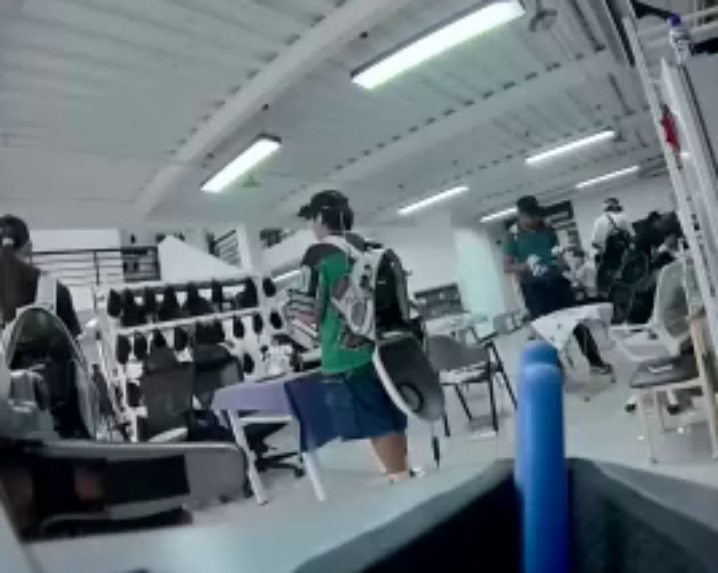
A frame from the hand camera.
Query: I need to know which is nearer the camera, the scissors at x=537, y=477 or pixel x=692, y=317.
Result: The scissors at x=537, y=477
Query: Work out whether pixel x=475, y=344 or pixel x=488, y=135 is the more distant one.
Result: Pixel x=488, y=135
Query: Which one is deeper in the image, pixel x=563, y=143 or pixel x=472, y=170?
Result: Pixel x=472, y=170
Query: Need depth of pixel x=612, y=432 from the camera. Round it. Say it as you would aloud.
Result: One hundred ninety-three centimetres
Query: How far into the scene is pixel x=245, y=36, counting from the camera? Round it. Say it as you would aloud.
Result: Two hundred sixty-seven centimetres
